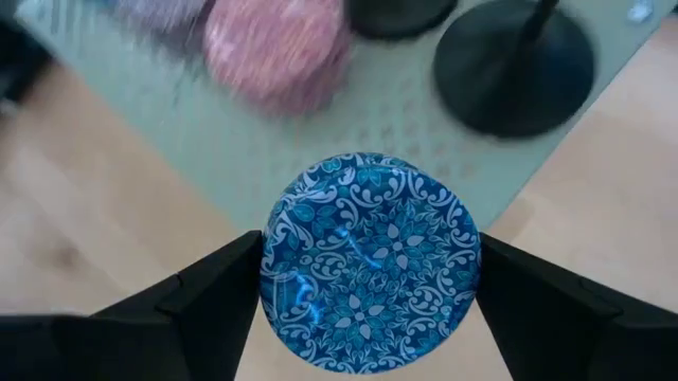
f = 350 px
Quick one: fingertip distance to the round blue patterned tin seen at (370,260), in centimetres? 2.1 centimeters
